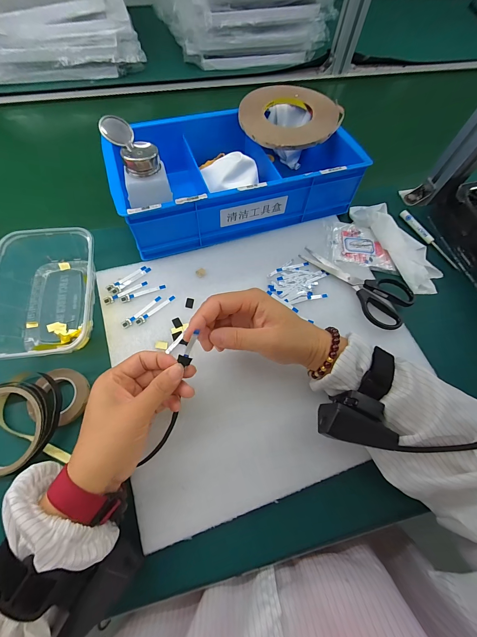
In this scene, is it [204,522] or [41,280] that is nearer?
[204,522]

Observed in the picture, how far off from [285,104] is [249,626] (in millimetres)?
656

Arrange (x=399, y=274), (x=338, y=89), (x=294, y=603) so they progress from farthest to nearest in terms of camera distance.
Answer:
(x=338, y=89), (x=399, y=274), (x=294, y=603)

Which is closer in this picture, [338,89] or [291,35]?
[291,35]

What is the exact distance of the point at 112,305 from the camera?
35.9cm

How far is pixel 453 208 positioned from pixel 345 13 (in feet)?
1.747

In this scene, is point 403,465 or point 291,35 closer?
point 403,465

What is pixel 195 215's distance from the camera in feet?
1.172

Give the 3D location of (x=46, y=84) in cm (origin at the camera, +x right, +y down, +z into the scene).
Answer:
(-41.0, -49.9, 58.1)

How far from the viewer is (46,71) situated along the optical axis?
566 mm

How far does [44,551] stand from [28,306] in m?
0.284

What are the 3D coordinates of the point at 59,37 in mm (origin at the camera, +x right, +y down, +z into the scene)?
(-357, -558, 543)

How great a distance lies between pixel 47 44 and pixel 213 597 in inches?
36.20

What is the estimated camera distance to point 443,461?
0.838ft

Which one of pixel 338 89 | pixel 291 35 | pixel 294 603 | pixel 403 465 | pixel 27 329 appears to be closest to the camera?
pixel 294 603

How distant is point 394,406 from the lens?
26.0 centimetres

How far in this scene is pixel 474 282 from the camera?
1.329 feet

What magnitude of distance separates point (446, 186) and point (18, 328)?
2.185ft

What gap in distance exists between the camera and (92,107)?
25.47 inches

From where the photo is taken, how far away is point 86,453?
22.0 centimetres

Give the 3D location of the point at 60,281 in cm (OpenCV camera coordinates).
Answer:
(-24.6, -5.1, 37.6)

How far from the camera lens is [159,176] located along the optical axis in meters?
0.322

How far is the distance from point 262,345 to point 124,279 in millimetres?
233
